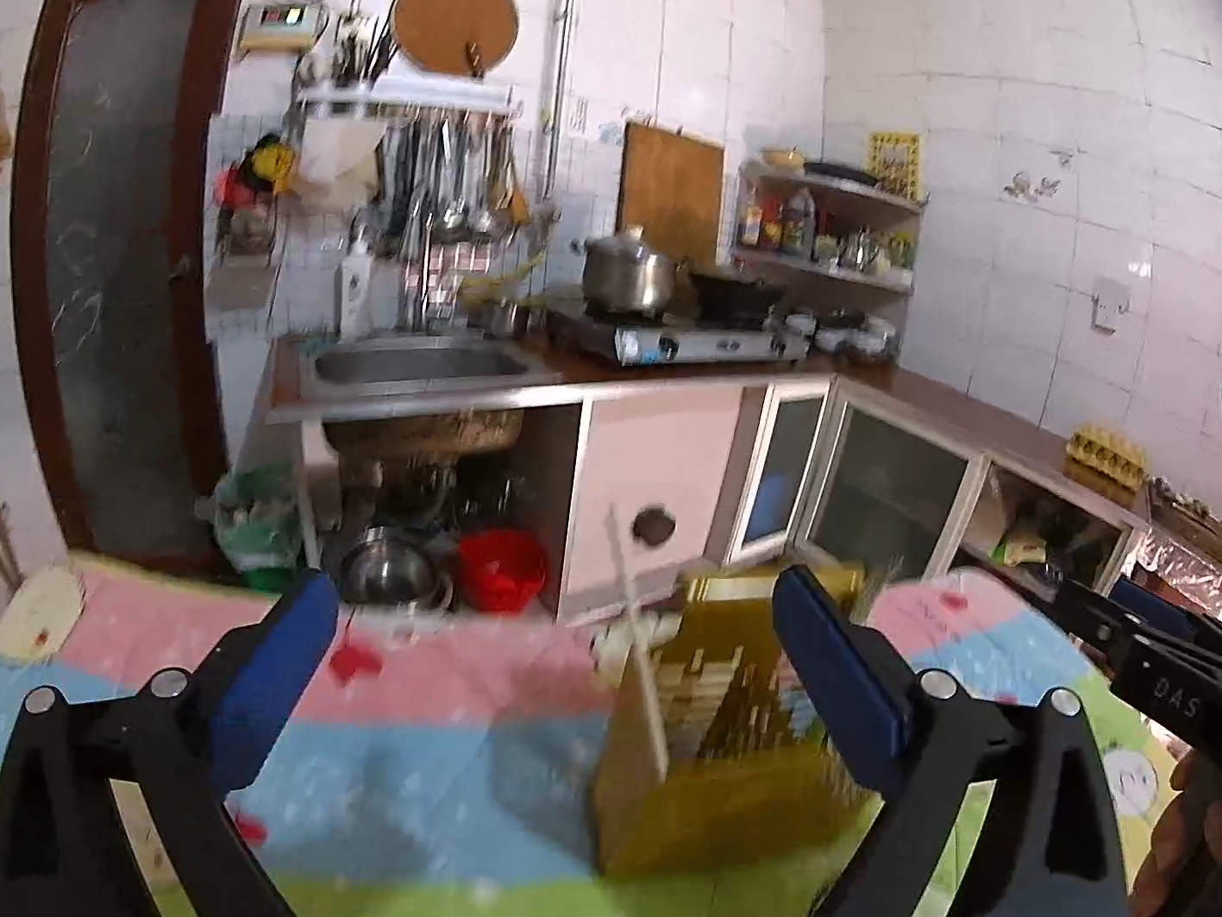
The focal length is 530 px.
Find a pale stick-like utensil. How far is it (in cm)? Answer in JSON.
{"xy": [642, 652], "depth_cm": 22.6}
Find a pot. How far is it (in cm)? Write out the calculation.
Location: (629, 277)
Opposite edges: (582, 277), (674, 277)
Span in the image = 674 − 582 = 92 px
Actual span ≈ 23.5 cm
Distance = focal length × actual span ÷ span in the image = 530 × 23.5 ÷ 92 = 135.4 cm
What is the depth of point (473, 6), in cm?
114.1
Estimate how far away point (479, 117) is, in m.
1.278
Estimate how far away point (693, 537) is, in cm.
155.3
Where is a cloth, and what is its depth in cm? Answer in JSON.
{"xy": [396, 747], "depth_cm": 28.2}
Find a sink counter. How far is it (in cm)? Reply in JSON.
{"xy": [422, 367], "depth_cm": 111.0}
